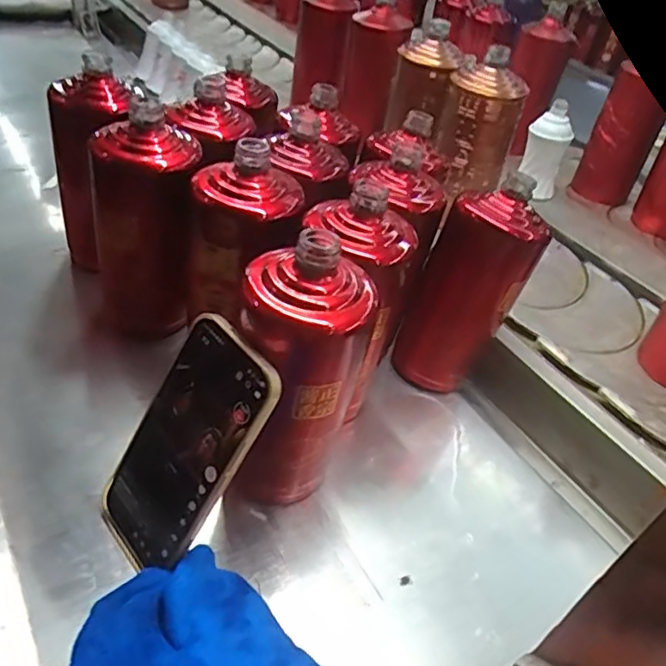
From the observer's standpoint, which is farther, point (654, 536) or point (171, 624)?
point (171, 624)

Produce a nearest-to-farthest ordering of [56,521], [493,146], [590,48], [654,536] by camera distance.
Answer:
[654,536]
[56,521]
[493,146]
[590,48]

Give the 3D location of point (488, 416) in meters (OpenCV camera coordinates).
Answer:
(0.154, 0.083, 0.583)

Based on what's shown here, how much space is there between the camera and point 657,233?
29.59 inches

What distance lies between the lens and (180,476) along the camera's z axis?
14.17 inches

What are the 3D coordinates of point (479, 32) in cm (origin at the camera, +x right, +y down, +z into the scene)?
(21.6, -44.3, 86.9)

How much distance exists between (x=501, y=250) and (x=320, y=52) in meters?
0.48

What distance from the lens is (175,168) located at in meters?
0.45

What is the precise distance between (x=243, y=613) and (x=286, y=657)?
3.7cm

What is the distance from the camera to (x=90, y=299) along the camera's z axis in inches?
22.33

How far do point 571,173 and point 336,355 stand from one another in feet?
2.11

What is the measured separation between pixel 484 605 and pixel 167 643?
0.21 metres

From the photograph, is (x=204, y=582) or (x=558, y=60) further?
(x=558, y=60)

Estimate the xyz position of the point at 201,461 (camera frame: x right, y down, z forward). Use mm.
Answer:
(-78, 76, 350)

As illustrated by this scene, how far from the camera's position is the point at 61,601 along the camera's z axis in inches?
13.92

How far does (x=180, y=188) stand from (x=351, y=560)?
0.983 feet

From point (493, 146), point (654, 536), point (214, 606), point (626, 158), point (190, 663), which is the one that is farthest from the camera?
point (626, 158)

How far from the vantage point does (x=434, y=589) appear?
0.40 metres

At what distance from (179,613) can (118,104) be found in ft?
1.41

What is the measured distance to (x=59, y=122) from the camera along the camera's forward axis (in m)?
0.55

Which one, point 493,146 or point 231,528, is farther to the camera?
point 493,146

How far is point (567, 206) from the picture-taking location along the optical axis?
750 millimetres

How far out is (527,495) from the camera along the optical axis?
0.47 m
